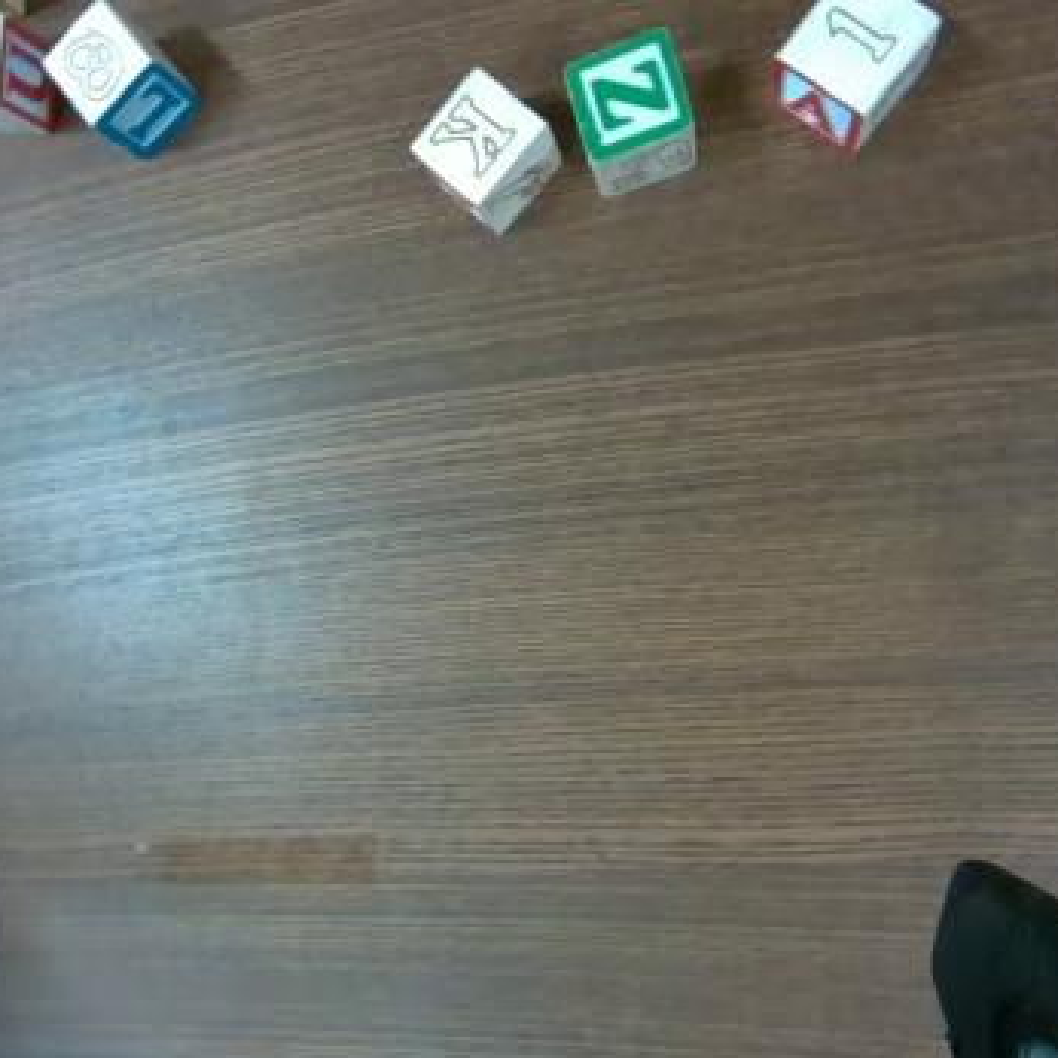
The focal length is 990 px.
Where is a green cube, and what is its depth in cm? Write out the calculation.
Pixel: (629, 80)
Opposite edges: (579, 131), (686, 95)
Size in pixels = √((686 − 579)² + (131 − 95)²) = 113 px
True size ≈ 3.0 cm
Distance = focal length × true size ÷ size in pixels = 990 × 3.0 ÷ 113 = 26.3 cm
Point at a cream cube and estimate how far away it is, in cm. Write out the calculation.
Pixel: (486, 147)
Opposite edges: (442, 111), (537, 191)
Size in pixels = √((537 − 442)² + (191 − 111)²) = 124 px
True size ≈ 3.6 cm
Distance = focal length × true size ÷ size in pixels = 990 × 3.6 ÷ 124 = 28.7 cm
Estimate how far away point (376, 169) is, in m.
0.320
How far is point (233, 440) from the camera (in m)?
0.333
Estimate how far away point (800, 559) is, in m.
0.288
